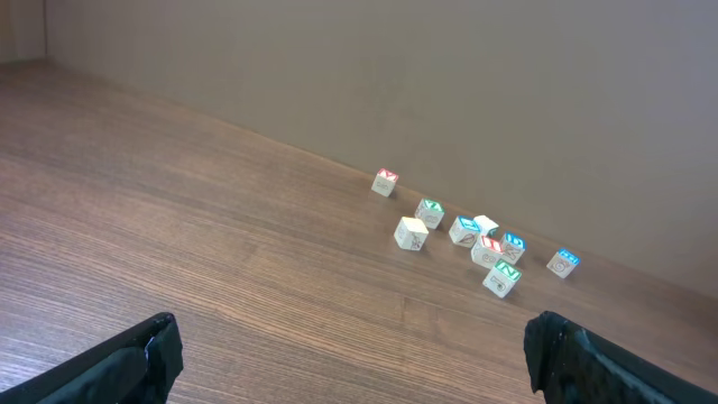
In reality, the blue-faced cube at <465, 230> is 3.9 cm wide.
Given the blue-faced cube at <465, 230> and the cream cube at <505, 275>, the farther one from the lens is the blue-faced cube.
